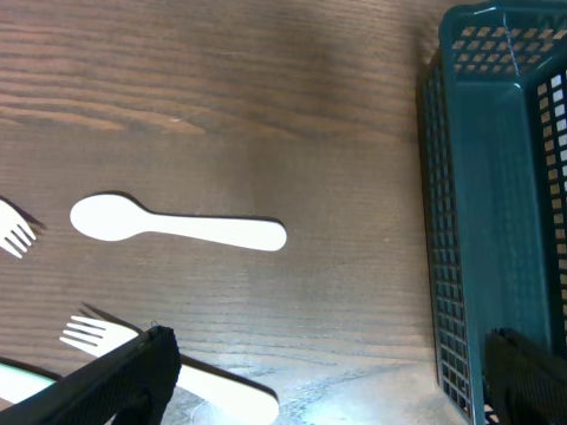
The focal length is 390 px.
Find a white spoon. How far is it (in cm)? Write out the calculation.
Location: (108, 217)
Opposite edges: (71, 215), (284, 228)
Size in pixels = sqrt((284 - 71)^2 + (228 - 215)^2) = 213 px
Actual size ≈ 15.9 cm
Depth = focal length * actual size / size in pixels = 390 * 15.9 / 213 = 29.1 cm
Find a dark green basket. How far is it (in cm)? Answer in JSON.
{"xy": [535, 240], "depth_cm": 32.8}
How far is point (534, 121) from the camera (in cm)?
33.3
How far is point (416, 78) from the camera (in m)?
0.335
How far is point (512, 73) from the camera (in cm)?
32.7
